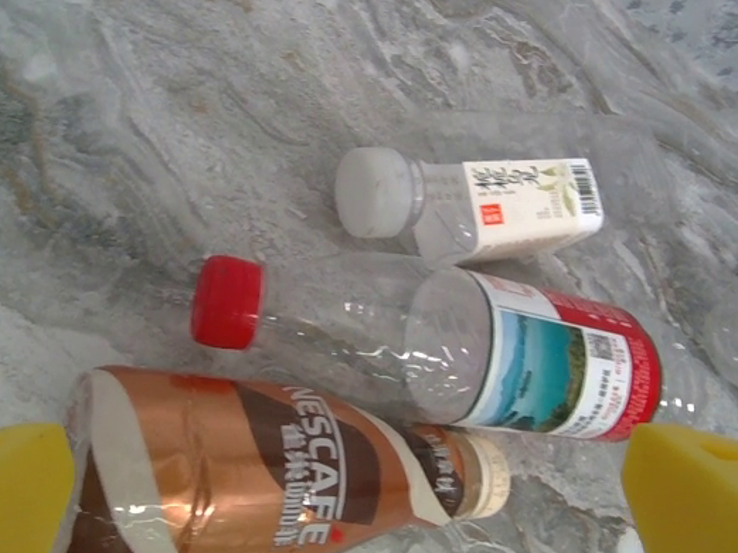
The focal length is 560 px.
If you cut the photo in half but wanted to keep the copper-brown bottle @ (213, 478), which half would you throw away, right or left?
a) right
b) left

a

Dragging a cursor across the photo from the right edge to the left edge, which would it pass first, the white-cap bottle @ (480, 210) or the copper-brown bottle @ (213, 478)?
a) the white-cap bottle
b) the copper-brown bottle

a

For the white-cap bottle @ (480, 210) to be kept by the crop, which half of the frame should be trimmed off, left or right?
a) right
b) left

b

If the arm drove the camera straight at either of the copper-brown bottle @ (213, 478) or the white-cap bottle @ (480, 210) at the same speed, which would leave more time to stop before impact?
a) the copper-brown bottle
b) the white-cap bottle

b

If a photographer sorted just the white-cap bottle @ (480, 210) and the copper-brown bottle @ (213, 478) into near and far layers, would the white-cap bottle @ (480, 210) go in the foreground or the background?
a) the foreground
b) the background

b

